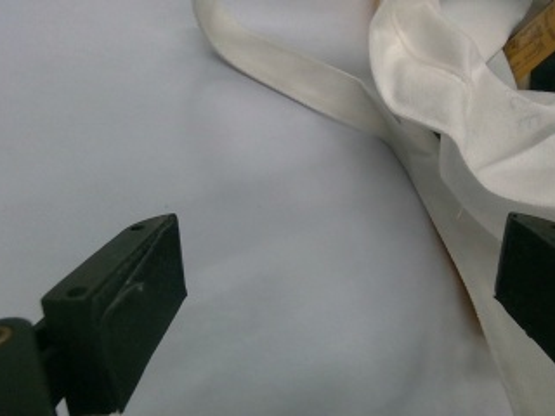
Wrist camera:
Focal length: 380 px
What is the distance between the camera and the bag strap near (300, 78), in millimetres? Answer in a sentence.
The estimated depth of the bag strap near (300, 78) from the camera is 200 mm.

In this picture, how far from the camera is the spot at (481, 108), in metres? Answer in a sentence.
Measured from the camera, the spot at (481, 108) is 0.151 m away.

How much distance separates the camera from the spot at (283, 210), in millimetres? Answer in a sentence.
The depth of the spot at (283, 210) is 181 mm.

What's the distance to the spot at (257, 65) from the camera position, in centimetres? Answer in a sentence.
The range from the camera to the spot at (257, 65) is 20.3 cm.

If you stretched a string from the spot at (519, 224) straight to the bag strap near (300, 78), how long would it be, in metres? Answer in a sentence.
The bag strap near (300, 78) lies at a distance from the spot at (519, 224) of about 0.145 m.

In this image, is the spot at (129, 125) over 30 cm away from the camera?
no

